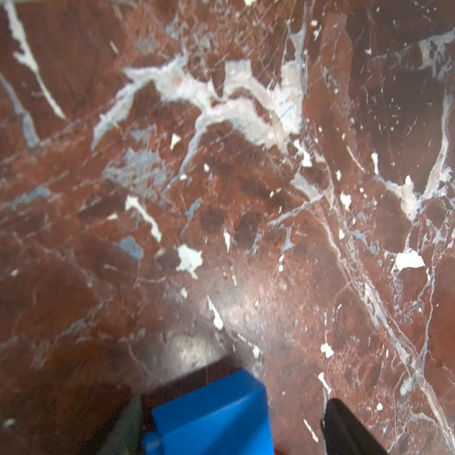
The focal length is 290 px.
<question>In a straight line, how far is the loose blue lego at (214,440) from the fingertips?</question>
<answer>9mm</answer>
